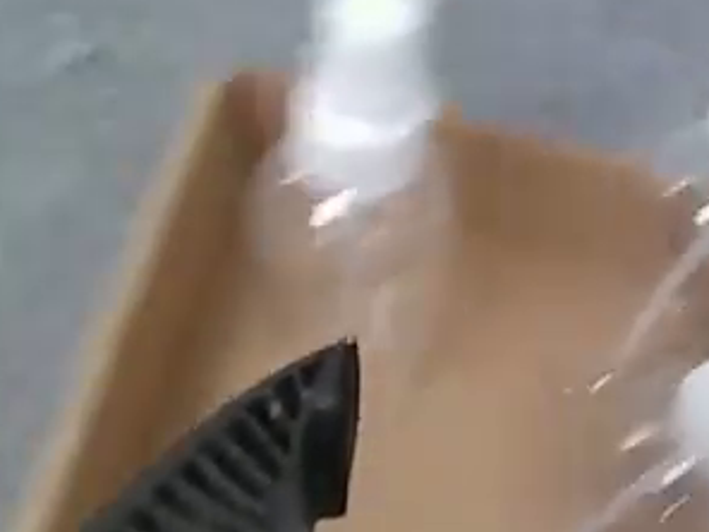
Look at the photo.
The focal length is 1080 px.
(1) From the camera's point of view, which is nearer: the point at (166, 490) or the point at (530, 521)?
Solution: The point at (166, 490)
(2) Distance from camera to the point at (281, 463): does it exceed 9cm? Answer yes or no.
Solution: Yes
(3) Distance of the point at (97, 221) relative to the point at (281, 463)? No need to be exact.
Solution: Roughly 27cm
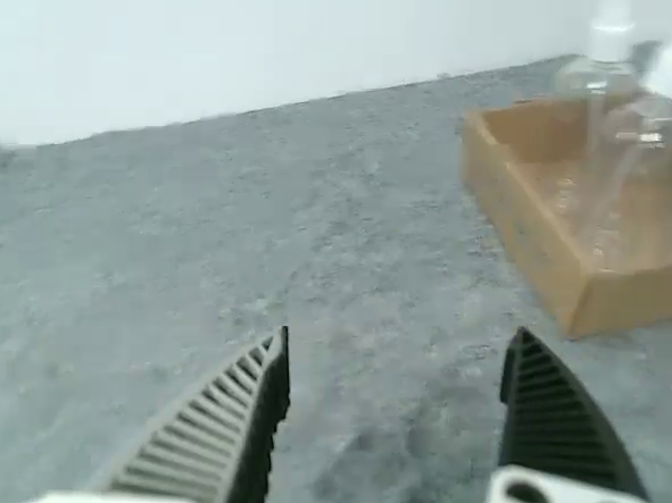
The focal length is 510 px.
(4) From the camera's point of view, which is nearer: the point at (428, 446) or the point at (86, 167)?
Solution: The point at (428, 446)
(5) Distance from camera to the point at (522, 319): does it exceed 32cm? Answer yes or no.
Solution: No
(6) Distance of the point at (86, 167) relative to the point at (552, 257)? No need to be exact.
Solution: Roughly 31cm
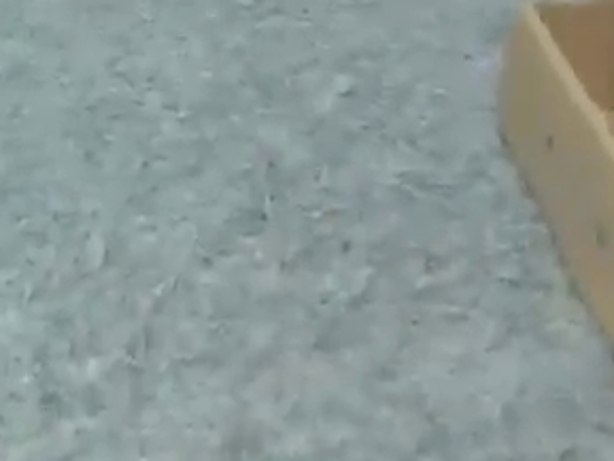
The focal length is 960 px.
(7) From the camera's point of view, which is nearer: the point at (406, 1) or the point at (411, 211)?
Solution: The point at (411, 211)
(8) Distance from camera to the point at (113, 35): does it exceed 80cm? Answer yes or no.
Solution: No
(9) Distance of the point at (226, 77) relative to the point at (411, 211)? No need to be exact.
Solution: Roughly 11cm
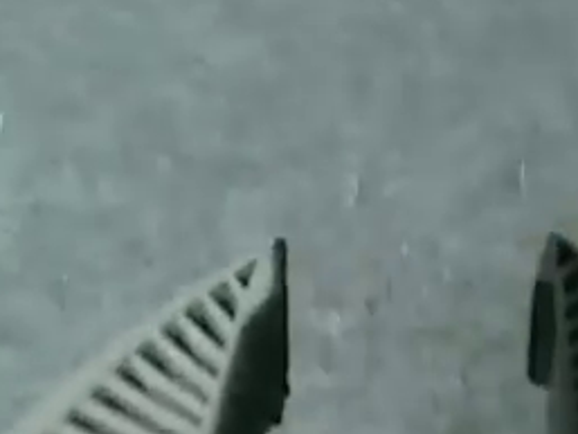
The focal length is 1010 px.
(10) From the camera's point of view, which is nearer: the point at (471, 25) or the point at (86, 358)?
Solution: The point at (86, 358)
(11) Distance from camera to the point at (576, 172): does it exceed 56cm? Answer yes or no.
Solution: No
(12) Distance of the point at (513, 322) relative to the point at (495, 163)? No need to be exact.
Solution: Roughly 5cm
